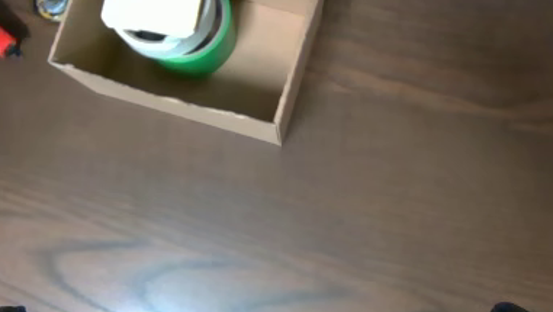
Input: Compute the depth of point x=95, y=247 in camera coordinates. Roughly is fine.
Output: approximately 17 in
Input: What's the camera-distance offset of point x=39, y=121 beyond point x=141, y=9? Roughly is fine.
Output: approximately 4 in
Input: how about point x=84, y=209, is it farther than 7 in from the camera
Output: yes
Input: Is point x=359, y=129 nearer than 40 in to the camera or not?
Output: yes
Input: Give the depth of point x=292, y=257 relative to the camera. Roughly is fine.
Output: approximately 17 in
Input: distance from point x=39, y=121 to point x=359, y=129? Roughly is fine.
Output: approximately 12 in
